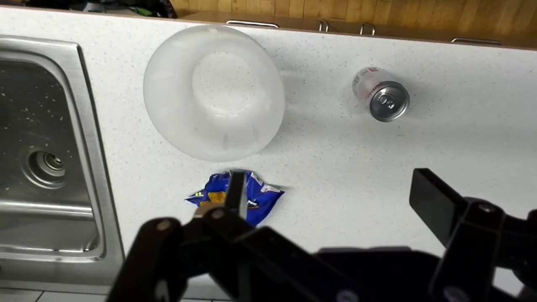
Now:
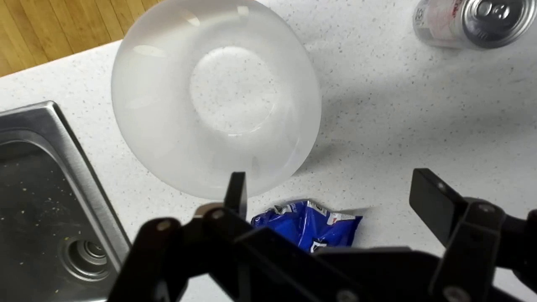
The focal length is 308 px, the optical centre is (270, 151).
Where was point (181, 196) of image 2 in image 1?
[160, 144]
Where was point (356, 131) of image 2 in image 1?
[297, 136]
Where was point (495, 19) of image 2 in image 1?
[386, 106]
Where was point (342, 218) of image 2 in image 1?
[271, 189]
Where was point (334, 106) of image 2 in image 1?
[288, 116]
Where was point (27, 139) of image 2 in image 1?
[43, 64]
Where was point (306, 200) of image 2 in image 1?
[251, 172]
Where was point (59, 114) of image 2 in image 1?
[80, 55]
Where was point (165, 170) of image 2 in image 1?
[163, 128]
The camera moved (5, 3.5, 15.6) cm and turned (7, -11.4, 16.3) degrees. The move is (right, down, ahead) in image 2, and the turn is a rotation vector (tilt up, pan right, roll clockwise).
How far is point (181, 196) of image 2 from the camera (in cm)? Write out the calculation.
Match in image 1: (160, 144)
Lens distortion: small
Corrected for the turn = (160, 144) rotated by (-7, 11.4, -16.3) degrees = (231, 202)
Disparity in x = 231 - 181 = 50 px
Pixels from centre = 231 - 270 = -39 px
Depth = (focal length × move right - pixels from centre × move ahead) / disparity = (308 × 5 - (-39) × 15.6) / 50 = (1540 - (-608.4)) / 50 = 2148.4 / 50 = 43.0 cm
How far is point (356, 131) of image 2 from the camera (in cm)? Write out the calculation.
Match in image 1: (297, 136)
Lens distortion: small
Corrected for the turn = (297, 136) rotated by (-7, 11.4, -16.3) degrees = (360, 157)
Disparity in y = 157 - 131 = 26 px
Pixels from centre = 157 - 151 = 6 px
Depth = (focal length × move down - pixels from centre × move ahead) / disparity = (308 × 3.5 - 6 × 15.6) / 26 = (1078 - 93.6) / 26 = 984.4 / 26 = 37.9 cm
